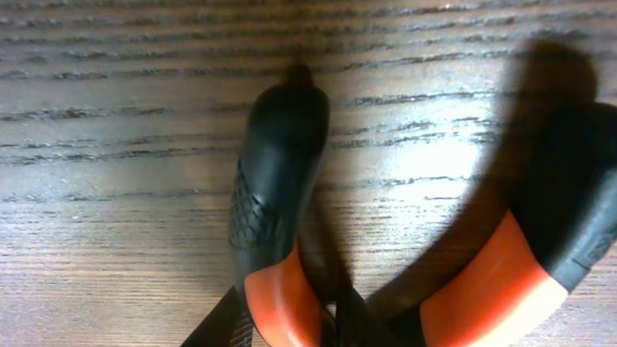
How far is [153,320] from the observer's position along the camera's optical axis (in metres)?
0.11

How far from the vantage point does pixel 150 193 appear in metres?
0.07

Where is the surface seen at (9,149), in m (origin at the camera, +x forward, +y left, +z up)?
(0.065, 0.058, 0.005)

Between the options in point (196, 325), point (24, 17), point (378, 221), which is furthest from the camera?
point (196, 325)

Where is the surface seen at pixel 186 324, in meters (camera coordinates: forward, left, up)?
(0.108, 0.038, -0.047)

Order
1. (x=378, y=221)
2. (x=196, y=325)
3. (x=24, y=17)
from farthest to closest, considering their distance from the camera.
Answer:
(x=196, y=325), (x=378, y=221), (x=24, y=17)

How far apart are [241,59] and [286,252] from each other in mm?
34

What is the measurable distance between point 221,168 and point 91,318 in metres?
0.08

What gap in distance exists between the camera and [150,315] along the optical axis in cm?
10.5

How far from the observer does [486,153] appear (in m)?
0.07

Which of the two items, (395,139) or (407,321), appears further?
(407,321)

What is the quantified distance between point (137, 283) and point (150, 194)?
3.6 cm

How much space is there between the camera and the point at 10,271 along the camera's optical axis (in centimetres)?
9.1

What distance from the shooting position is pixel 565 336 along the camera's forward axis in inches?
4.34

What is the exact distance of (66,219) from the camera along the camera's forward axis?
3.06 inches

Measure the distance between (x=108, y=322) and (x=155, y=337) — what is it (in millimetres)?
16

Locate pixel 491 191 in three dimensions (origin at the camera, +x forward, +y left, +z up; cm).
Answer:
(7.2, -3.7, -0.4)

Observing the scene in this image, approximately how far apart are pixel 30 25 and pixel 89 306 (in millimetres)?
83

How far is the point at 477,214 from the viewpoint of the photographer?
0.08 m

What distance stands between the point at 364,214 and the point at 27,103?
0.07 metres

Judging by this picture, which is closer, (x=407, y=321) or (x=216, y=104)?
(x=216, y=104)

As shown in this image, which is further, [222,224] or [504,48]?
[222,224]

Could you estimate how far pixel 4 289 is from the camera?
0.10 m
